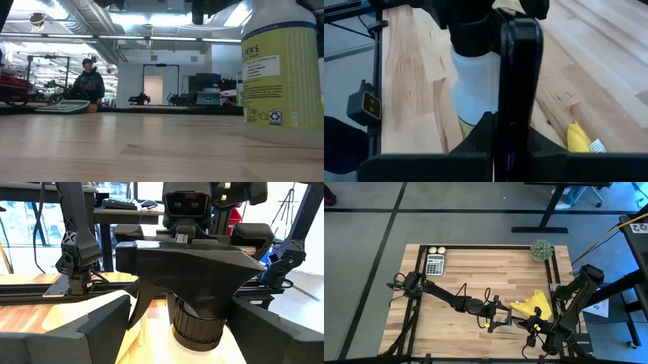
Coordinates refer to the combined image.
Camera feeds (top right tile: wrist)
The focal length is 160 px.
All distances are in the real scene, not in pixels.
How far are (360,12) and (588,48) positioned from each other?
0.68 metres

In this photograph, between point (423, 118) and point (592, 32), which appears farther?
point (592, 32)

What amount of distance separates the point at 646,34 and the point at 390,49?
62.7 cm

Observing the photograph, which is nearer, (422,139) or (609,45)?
(422,139)

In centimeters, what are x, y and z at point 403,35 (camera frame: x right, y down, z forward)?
(-22.5, -15.4, 45.1)

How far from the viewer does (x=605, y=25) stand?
41.1 centimetres

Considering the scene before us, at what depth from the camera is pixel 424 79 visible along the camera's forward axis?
353 millimetres

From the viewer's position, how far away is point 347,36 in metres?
1.64

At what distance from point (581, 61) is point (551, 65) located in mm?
63

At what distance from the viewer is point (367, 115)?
0.886 ft

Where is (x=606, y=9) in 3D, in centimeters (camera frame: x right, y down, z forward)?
(33.7, -22.7, 45.0)

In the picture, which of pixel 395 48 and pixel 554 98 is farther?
pixel 395 48

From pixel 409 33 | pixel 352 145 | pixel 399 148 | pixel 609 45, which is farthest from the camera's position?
pixel 352 145

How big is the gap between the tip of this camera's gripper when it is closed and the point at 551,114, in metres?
0.20

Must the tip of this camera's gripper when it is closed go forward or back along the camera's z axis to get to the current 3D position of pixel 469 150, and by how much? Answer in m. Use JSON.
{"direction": "back", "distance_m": 0.051}

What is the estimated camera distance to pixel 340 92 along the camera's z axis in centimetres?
126.1

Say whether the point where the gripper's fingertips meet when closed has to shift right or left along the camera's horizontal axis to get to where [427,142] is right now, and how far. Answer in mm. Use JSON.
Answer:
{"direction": "left", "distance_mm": 106}

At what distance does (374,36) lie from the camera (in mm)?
481

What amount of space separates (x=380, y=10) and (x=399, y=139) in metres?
0.48

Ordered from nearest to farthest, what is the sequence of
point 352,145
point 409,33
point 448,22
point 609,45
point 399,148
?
point 448,22, point 399,148, point 609,45, point 409,33, point 352,145

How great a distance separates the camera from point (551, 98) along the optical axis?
302 millimetres

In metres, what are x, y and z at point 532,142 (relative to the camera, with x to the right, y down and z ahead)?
(0.018, 0.020, 0.064)

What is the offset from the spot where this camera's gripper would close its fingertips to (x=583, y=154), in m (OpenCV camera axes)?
(0.011, -0.005, -0.073)

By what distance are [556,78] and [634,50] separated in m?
0.20

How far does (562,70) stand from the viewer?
1.106ft

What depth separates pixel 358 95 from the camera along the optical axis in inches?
10.74

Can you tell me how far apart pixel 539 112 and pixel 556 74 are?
0.324 ft
